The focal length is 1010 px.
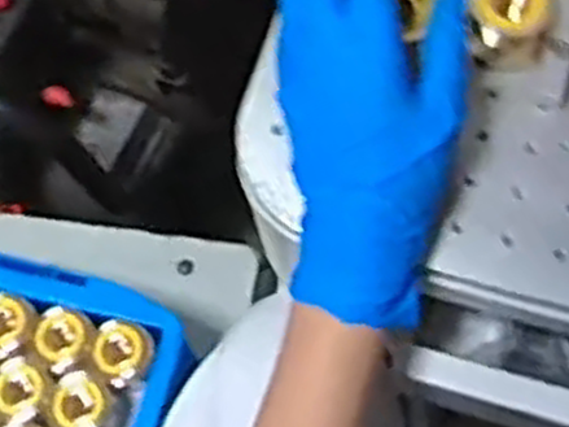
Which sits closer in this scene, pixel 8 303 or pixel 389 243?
pixel 389 243

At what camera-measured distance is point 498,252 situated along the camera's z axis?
0.481 meters

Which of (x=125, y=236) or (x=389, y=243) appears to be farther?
(x=125, y=236)

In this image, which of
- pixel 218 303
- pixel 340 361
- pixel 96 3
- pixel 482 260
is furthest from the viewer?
pixel 96 3

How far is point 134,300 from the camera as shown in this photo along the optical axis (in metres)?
0.686

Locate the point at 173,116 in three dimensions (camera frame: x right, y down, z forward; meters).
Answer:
(-0.118, -0.103, 1.068)

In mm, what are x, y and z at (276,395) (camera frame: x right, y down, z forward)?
(-3, 79, 446)

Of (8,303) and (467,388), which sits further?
(8,303)

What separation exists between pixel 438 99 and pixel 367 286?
8.9cm

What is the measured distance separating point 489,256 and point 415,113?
8.3cm

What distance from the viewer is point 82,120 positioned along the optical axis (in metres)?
1.017

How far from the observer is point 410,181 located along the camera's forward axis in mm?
446

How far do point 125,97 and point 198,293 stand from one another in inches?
12.01

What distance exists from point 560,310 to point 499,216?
5.4 centimetres

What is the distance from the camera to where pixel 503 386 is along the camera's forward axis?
0.494 metres

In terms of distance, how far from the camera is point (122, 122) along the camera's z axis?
102.6cm

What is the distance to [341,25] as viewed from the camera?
43.6 cm

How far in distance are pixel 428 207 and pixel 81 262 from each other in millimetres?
433

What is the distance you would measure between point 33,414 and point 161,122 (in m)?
0.440

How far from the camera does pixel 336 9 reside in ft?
1.434

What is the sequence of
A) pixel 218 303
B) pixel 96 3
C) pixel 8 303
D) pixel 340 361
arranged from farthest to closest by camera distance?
pixel 96 3 → pixel 218 303 → pixel 8 303 → pixel 340 361

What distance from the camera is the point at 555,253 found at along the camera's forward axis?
1.562ft

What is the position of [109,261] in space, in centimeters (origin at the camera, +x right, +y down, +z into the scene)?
(-14.0, 3.8, 81.9)
